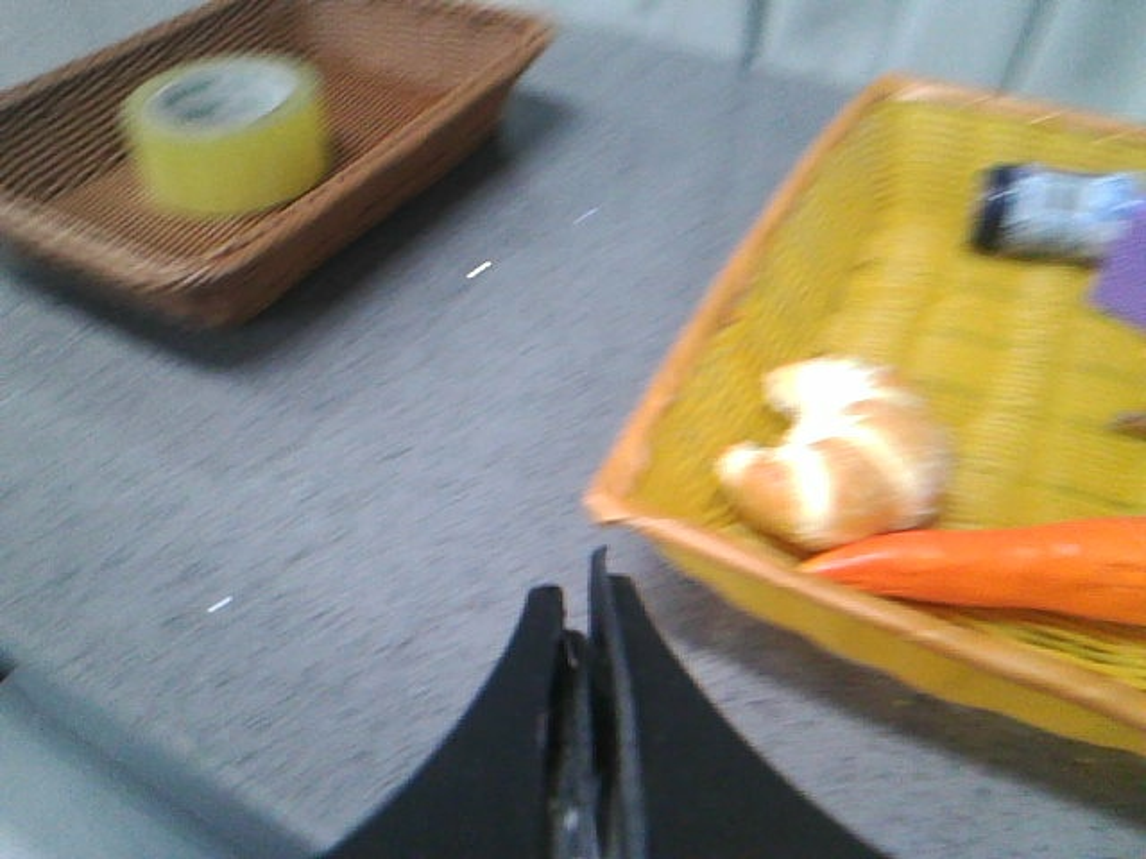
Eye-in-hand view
Q1. If the carrot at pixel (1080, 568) and the tape got mixed up and traded places, where would the tape sit relative to the carrot afterward, left or right?
A1. Right

Q2. Sorting items by how far they are from the camera, farthest first, does the tape come after the carrot?
A2. No

Q3. Which side of the tape needs a block so the carrot can't slide sideways into it, left or right, from the camera's view?
A3. Right

